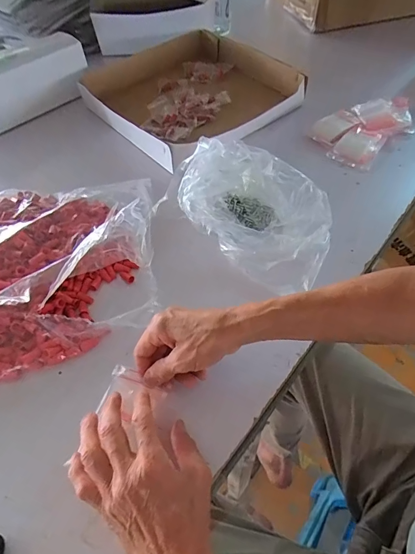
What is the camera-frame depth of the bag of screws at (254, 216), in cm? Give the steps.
Edge pixels: (185, 168), (324, 258)
Real size parallel to the image plane ~ 23.8 cm
Size in the image = sqrt((324 - 185)**2 + (258 - 168)**2) = 166 px
Focal length ~ 360 px
Depth = focal length * real size / size in the image = 360 * 23.8 / 166 = 51.6 cm
